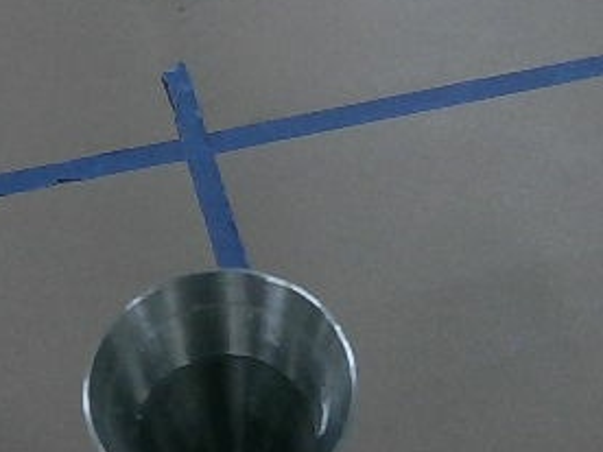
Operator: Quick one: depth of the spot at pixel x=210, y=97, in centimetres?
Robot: about 37.7cm
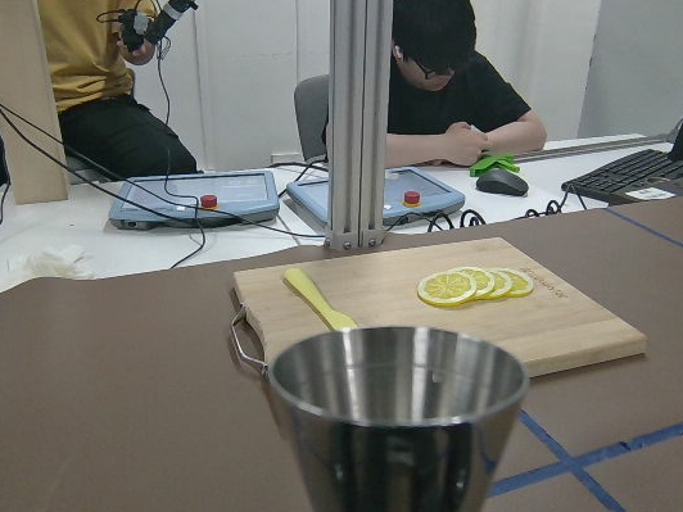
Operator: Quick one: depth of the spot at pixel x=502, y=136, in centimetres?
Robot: about 147.4cm
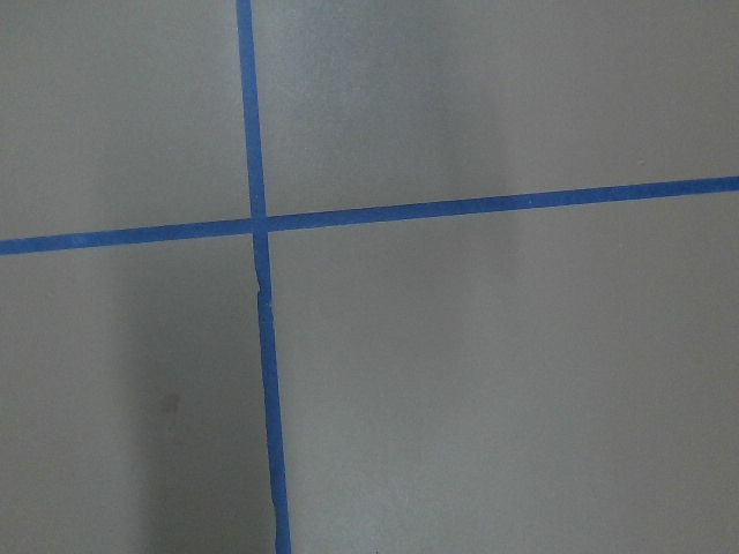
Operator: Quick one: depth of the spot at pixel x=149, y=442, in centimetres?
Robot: about 34.8cm
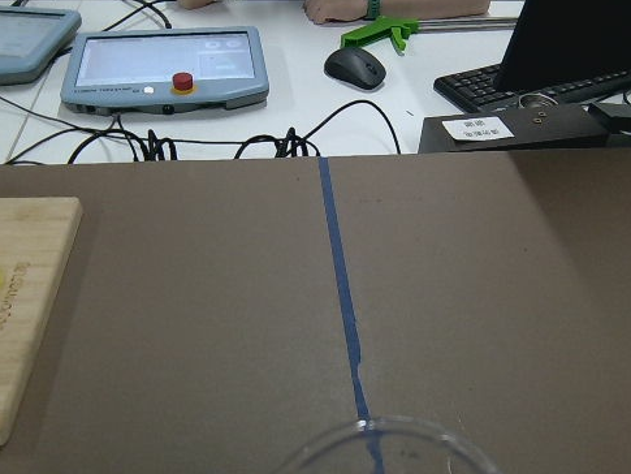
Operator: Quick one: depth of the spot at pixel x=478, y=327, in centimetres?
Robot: about 47.9cm
